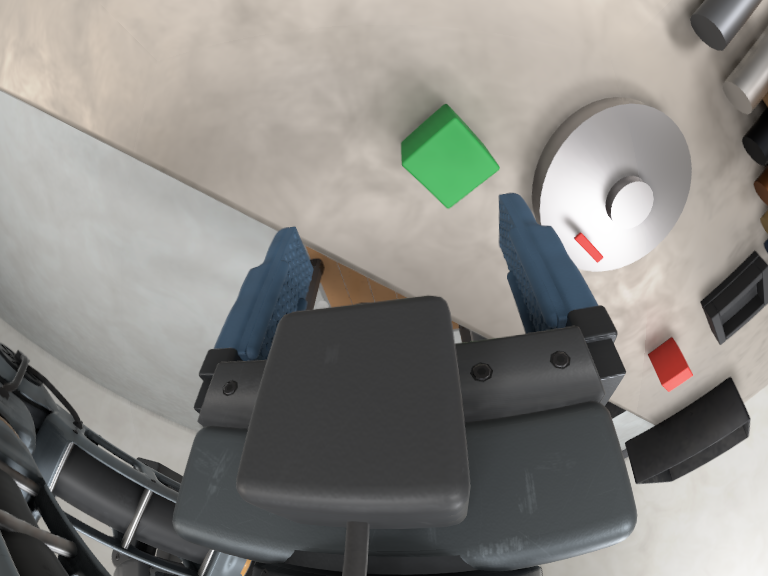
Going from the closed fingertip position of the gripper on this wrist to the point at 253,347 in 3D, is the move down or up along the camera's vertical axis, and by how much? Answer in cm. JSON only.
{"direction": "down", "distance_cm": 4.5}

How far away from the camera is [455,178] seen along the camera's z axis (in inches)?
7.79

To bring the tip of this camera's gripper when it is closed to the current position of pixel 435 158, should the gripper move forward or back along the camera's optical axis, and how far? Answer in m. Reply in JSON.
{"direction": "forward", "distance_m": 0.034}

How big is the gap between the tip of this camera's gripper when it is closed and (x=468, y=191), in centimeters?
7.6

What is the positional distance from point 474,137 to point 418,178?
0.04 m

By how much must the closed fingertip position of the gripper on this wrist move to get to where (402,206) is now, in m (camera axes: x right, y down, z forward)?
(0.008, -0.039, 0.107)

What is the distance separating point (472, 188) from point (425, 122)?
0.189 ft

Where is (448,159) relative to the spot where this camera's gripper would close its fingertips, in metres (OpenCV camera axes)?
(0.032, -0.052, 0.033)

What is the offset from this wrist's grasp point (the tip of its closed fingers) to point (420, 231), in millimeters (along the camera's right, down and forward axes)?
(24, -22, 123)

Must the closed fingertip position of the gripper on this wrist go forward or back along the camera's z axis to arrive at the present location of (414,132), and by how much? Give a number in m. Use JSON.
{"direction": "forward", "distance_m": 0.058}

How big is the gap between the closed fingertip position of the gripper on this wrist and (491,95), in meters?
0.13

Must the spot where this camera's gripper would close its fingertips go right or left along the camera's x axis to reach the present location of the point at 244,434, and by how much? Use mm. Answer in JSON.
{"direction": "left", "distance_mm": 38}

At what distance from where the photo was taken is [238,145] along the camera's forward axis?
22.7 cm

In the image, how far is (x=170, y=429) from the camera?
2761mm

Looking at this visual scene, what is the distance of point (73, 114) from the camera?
0.612ft

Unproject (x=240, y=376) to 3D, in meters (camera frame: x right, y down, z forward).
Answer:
(-0.037, 0.023, 0.079)

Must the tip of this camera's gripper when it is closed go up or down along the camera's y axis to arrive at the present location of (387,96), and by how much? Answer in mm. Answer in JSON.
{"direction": "up", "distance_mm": 105}

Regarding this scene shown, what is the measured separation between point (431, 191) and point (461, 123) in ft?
0.16

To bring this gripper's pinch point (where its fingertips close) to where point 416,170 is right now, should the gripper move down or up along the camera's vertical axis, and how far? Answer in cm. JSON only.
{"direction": "up", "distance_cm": 4.6}

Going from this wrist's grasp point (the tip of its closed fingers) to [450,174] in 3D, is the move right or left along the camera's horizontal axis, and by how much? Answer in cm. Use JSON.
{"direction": "right", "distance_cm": 3.4}
